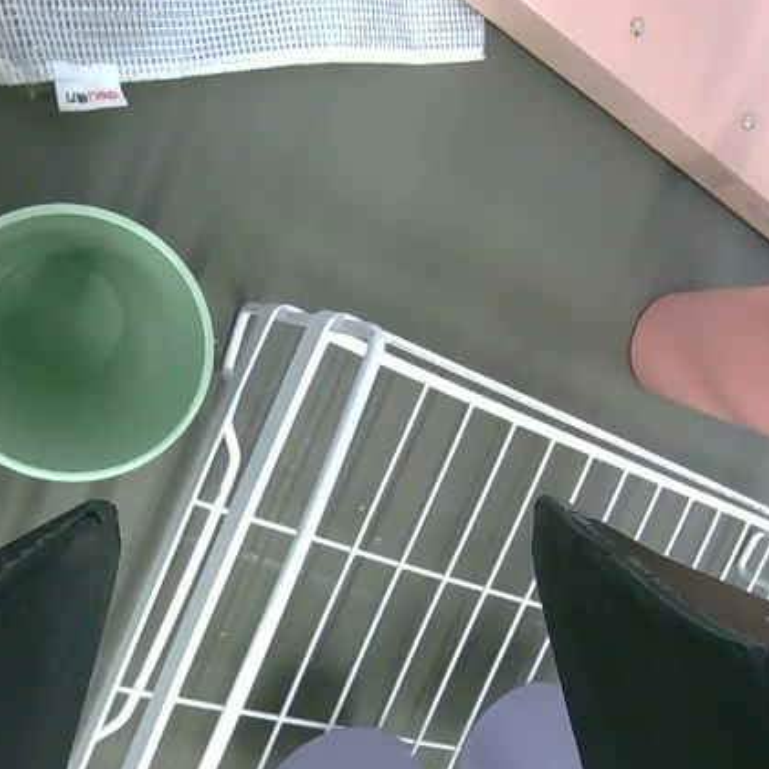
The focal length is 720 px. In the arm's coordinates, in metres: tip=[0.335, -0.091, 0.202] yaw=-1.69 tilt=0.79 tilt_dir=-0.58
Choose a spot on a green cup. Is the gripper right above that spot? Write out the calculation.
Green cup: at (72, 342)
Where the gripper would land: (159, 402)
Offset right in the picture ~ -0.035 m
Offset up in the picture ~ 0.028 m
Picture right, in the arm's axes = (cos(yaw), sin(yaw)) = (cos(-1.69), sin(-1.69)) = (-0.119, -0.993)
Picture up, in the arm's axes = (-sin(yaw), cos(yaw)) = (0.993, -0.119)
Move = offset right * picture right + offset up * picture up = -0.035 * (-0.119, -0.993) + 0.028 * (0.993, -0.119) = (0.032, 0.031) m
New position = tip + move = (0.335, -0.091) + (0.032, 0.031) = (0.367, -0.060) m
Distance to move = sqrt(0.032**2 + 0.031**2) = 0.045 m
Lined up (within 0.02 m)? 0.045 >= 0.02, so no
